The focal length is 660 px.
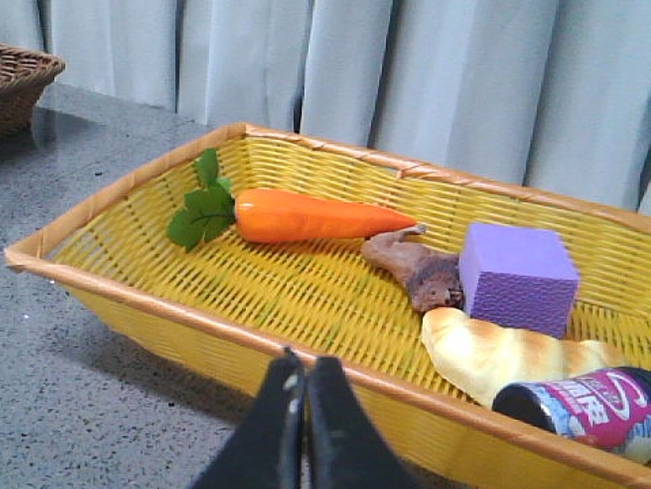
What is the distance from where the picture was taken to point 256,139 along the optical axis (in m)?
0.567

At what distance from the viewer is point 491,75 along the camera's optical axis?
62.4 centimetres

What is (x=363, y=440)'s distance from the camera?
8.6 centimetres

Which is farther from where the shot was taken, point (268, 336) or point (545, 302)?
point (545, 302)

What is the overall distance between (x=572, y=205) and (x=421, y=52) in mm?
246

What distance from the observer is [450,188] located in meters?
0.522

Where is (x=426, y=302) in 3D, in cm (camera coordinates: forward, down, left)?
(43.3, 3.7, -6.5)

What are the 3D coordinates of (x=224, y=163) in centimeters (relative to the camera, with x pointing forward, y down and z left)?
(53.7, -6.6, 8.2)

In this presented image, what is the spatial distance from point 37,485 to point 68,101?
559 mm

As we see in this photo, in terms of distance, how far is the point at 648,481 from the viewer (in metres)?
0.252

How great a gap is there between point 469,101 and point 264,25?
218 millimetres

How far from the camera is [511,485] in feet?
0.989

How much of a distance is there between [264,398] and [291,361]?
0.056 ft

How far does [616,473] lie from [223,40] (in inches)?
22.26

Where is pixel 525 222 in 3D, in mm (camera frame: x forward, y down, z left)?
(507, -17, -150)

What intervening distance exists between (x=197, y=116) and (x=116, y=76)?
0.110 m

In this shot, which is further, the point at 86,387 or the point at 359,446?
the point at 86,387

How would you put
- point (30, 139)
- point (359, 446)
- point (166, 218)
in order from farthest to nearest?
point (30, 139) > point (166, 218) > point (359, 446)

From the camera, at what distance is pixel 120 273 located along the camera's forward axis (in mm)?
407

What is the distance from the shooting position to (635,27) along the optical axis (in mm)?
588

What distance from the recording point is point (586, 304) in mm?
497

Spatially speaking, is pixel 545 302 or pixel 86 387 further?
pixel 545 302

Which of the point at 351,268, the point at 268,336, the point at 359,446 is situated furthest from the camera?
the point at 351,268
